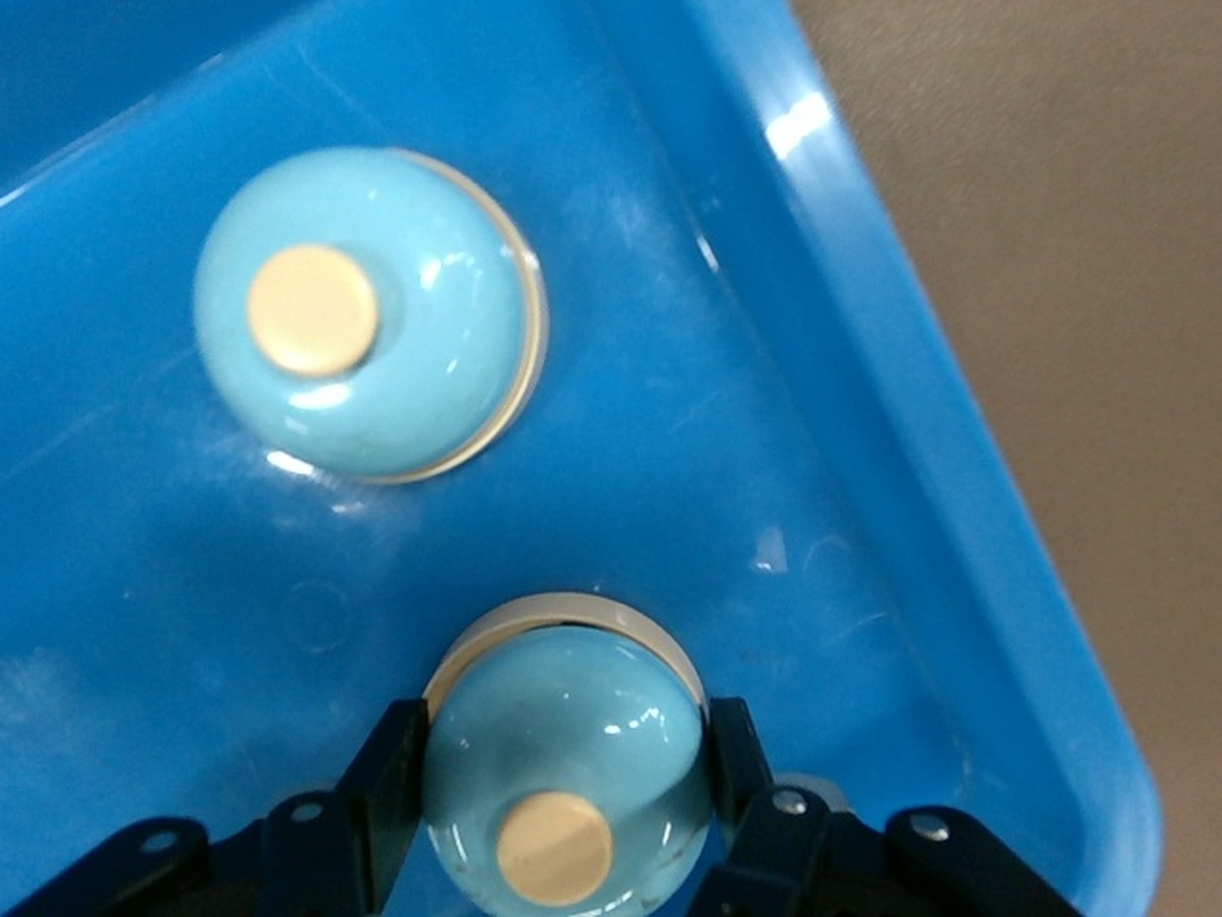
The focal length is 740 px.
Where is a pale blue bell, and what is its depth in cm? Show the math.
Position in the image: (558, 765)
Edge pixels: (424, 771), (705, 771)
Apparent size = 705 − 424 = 281 px
Actual size ≈ 5.2 cm
Distance from the camera = focal length × actual size ÷ apparent size = 740 × 5.2 ÷ 281 = 13.7 cm
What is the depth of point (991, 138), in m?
0.15
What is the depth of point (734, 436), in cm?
15.9
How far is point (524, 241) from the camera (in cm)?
14.9
